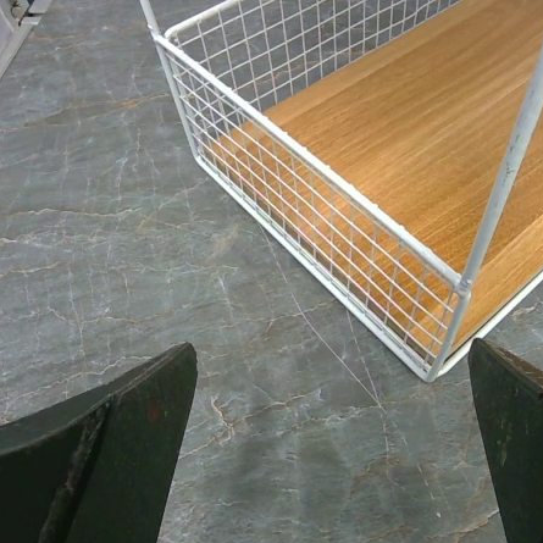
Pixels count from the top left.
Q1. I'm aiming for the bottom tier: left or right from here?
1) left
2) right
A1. 2) right

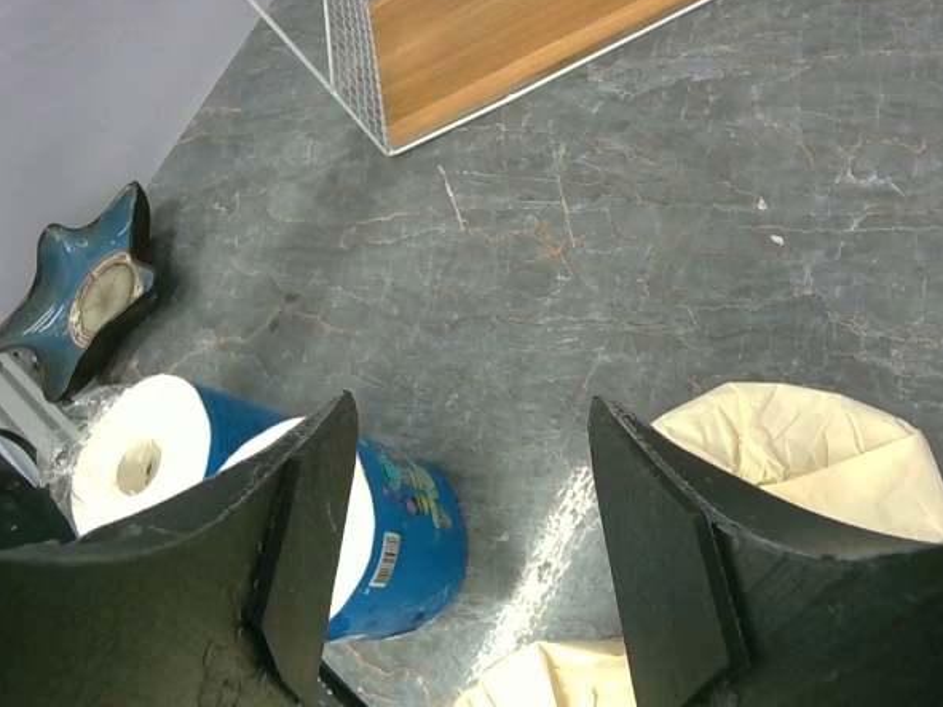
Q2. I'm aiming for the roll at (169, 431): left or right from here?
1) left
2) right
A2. 1) left

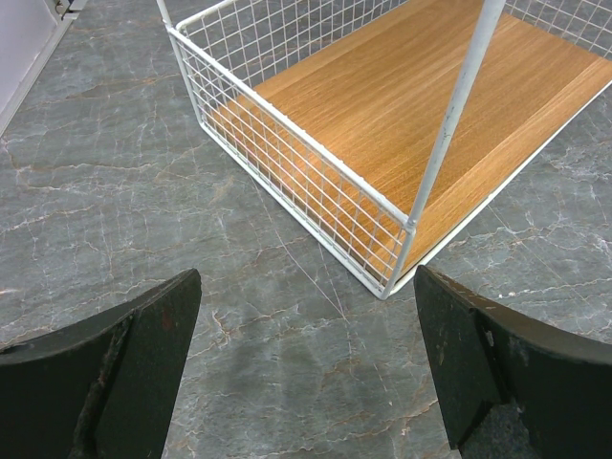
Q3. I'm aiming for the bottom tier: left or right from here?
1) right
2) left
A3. 1) right

